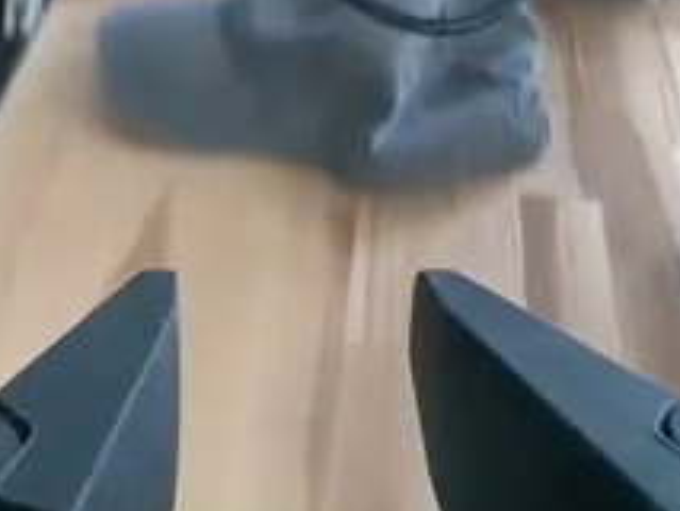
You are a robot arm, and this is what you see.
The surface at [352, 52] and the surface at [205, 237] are 13.2 centimeters apart.
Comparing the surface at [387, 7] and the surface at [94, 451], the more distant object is the surface at [387, 7].
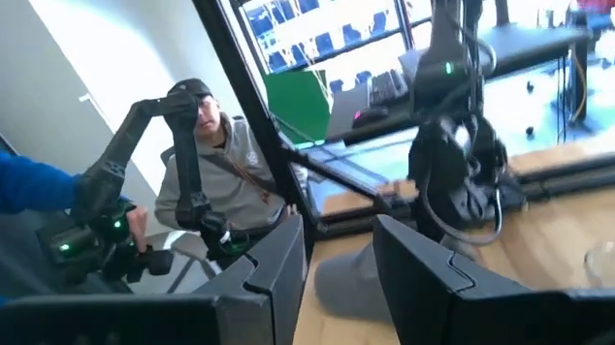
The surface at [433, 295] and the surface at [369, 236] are 62.5 centimeters apart.
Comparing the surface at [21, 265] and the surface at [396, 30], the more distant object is the surface at [396, 30].
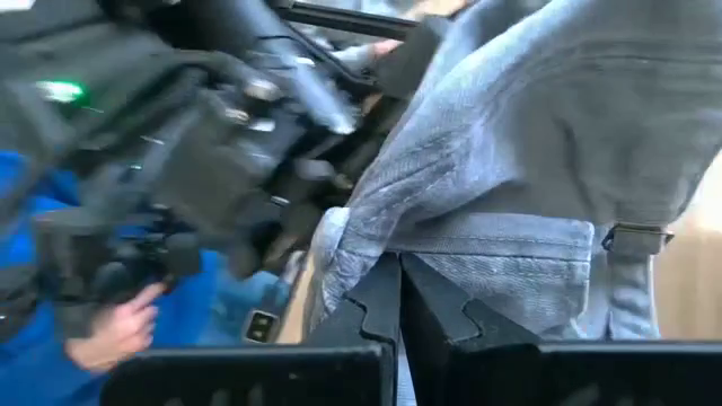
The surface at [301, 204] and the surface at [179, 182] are 6.1 centimeters apart.
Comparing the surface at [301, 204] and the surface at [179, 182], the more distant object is the surface at [301, 204].
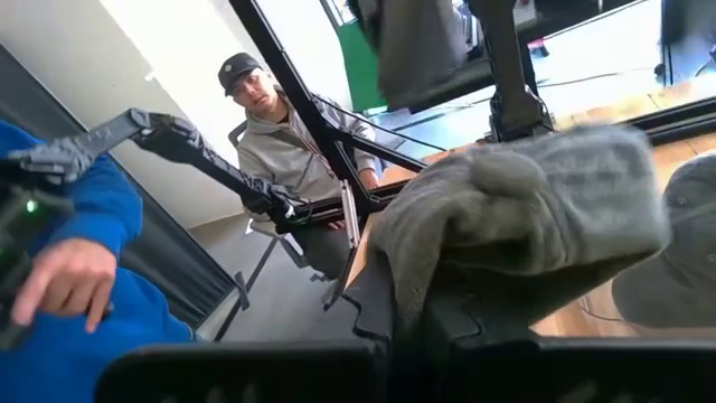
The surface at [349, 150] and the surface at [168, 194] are 311.8 centimeters apart.
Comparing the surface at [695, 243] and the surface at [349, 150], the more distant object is the surface at [349, 150].
